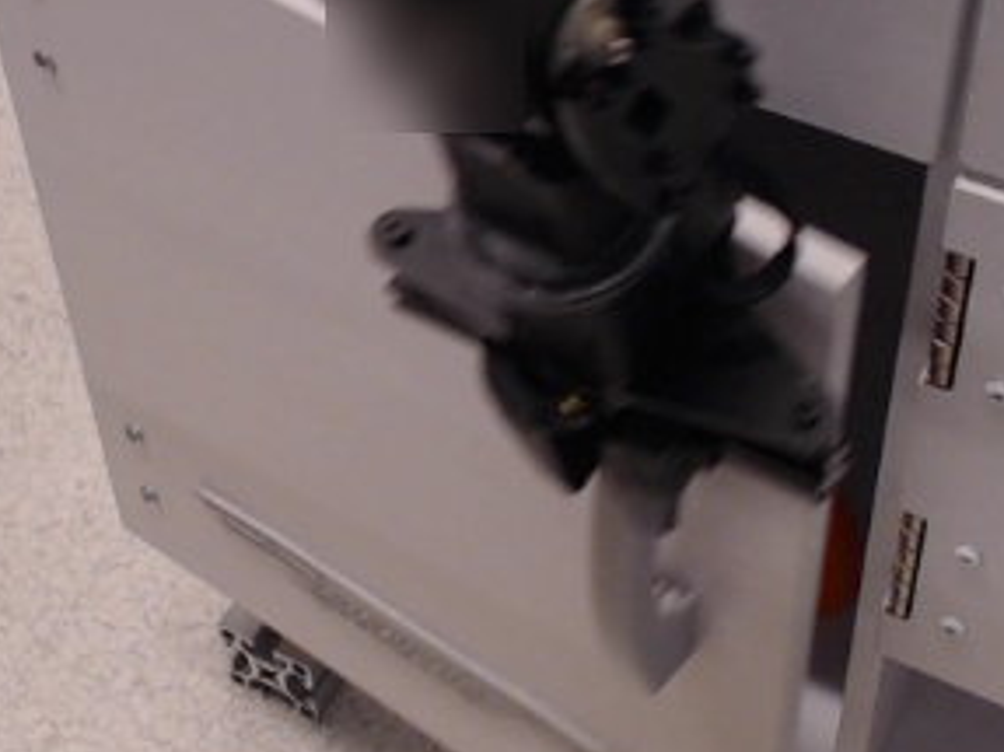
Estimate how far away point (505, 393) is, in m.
0.43
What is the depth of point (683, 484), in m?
0.43
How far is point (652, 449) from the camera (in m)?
0.41
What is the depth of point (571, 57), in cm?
30.6
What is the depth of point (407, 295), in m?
0.44
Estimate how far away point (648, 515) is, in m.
0.45
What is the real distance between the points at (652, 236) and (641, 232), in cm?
0.2
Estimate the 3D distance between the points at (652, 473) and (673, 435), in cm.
1.4
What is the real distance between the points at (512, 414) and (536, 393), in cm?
1.5
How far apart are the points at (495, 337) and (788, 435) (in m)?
0.07
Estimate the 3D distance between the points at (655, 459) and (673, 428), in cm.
0.7
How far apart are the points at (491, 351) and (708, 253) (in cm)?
4.9
